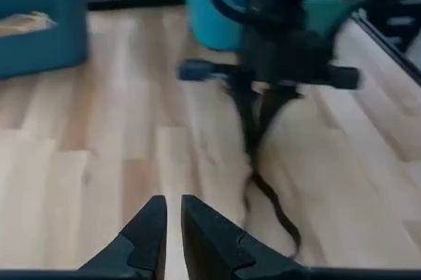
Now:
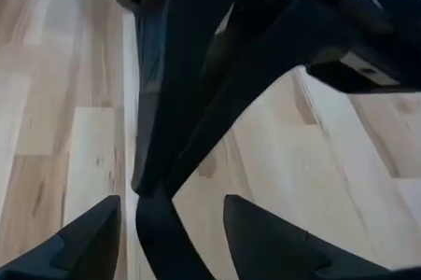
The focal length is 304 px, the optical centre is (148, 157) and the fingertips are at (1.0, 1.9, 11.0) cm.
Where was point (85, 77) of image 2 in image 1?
[159, 107]
